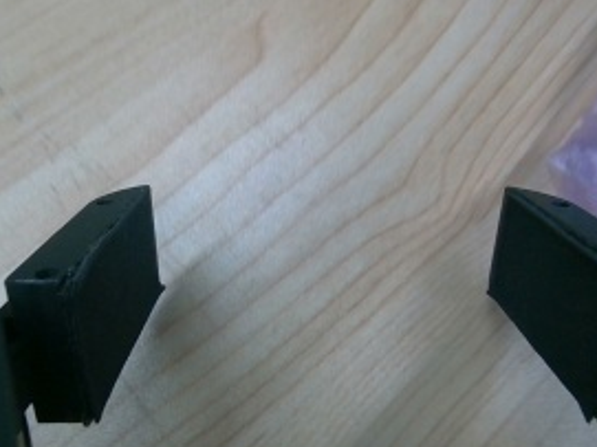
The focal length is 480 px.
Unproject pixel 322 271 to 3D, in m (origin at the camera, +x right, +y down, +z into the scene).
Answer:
(0.005, 0.011, 0.110)

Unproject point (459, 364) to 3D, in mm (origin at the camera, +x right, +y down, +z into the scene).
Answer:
(34, 30, 102)

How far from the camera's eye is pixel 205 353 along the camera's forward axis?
103 mm

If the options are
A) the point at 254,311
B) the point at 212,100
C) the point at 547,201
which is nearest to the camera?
the point at 547,201

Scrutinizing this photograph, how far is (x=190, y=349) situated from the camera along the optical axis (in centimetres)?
10.4

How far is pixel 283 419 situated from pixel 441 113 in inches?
3.35

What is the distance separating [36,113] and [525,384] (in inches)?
5.44

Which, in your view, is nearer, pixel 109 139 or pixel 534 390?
pixel 534 390

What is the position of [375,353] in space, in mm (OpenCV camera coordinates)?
(16, 28, 103)

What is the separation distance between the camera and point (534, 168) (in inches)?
4.71

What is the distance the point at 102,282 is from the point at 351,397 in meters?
0.056

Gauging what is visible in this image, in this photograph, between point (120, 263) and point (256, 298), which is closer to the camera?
point (120, 263)

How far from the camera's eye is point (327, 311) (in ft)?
0.349

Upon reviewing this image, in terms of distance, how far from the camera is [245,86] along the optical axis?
131 millimetres

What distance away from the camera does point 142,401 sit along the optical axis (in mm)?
100

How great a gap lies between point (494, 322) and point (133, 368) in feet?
0.258

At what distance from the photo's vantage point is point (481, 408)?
0.322 feet

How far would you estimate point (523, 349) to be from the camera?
10.3 cm

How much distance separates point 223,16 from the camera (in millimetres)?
142

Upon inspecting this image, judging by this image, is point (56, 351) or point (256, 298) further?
point (256, 298)

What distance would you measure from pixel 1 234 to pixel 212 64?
0.071 m

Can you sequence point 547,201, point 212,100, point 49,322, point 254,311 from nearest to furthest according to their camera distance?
1. point 49,322
2. point 547,201
3. point 254,311
4. point 212,100

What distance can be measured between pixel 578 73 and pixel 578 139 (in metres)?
0.022
